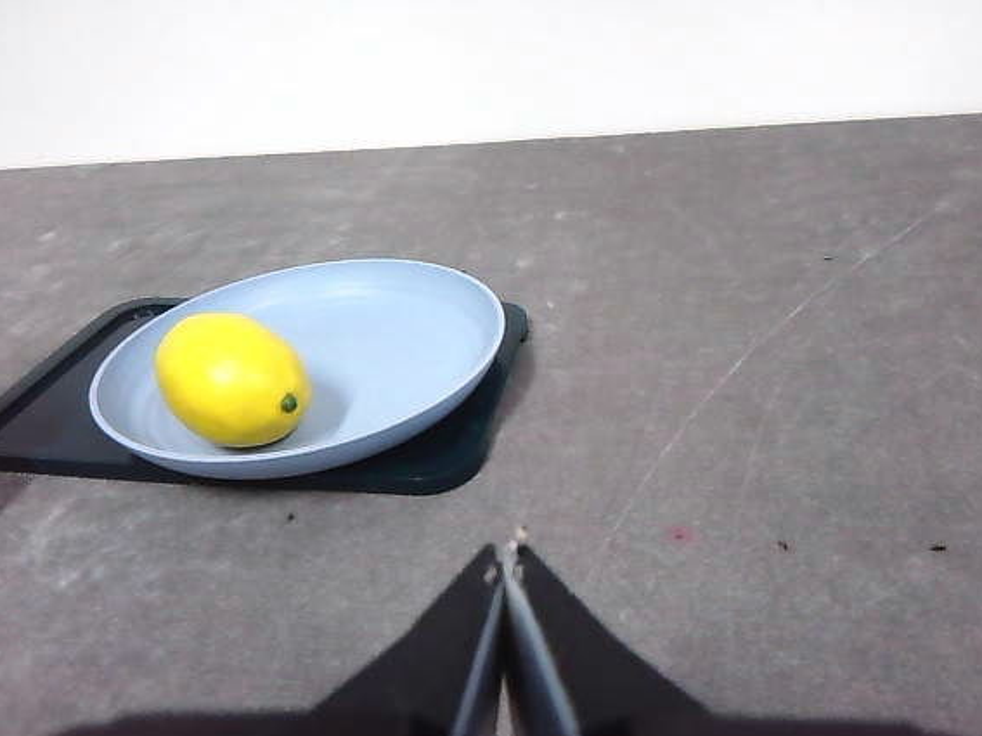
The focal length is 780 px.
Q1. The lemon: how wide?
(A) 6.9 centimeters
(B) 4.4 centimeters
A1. (A) 6.9 centimeters

